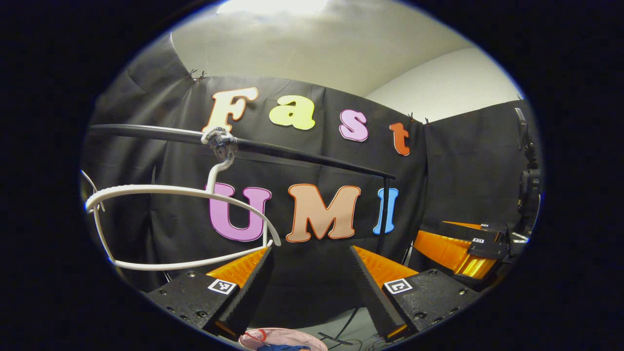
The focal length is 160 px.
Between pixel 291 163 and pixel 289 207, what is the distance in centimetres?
20.7

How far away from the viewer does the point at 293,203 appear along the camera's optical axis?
61.7cm

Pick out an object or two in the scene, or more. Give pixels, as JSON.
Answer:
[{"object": "pale wall", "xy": [438, 92]}]

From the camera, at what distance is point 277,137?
0.64 m

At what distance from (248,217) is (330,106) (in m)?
0.76

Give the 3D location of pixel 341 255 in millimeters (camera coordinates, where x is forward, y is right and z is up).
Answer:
(618, 139, -402)

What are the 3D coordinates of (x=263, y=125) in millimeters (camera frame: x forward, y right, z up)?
(641, -215, 269)

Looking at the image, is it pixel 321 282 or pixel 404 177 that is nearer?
pixel 321 282

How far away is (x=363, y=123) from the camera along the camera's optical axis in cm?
82.2

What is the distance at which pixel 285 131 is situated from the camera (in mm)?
661

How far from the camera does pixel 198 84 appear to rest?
0.65 m

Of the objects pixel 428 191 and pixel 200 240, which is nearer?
pixel 200 240

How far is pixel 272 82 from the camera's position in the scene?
0.71m

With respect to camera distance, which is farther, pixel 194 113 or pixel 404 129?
pixel 404 129

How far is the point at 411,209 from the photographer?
68.7cm

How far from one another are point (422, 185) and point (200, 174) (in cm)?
114.4

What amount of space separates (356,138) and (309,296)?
3.172 feet

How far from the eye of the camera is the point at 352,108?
2.754 feet
